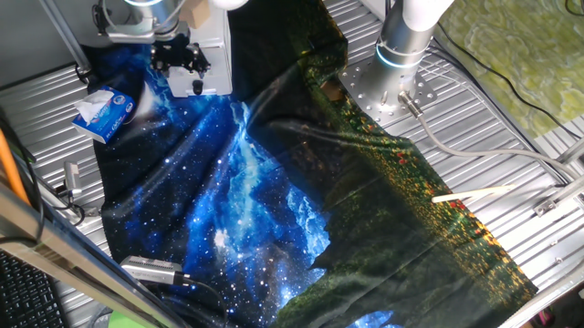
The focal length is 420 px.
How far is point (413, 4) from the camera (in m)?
0.892
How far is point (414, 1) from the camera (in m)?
0.886
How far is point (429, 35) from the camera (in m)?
1.005
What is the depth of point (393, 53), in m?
1.048
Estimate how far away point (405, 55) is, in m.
1.040
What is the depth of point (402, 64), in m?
1.070
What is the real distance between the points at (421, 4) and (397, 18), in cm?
8.3
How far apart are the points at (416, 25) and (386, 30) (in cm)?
9.0
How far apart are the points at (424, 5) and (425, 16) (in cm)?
3.9
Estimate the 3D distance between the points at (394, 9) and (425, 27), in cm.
8.3
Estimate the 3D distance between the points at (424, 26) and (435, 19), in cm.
2.7
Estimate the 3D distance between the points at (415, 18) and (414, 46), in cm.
9.2
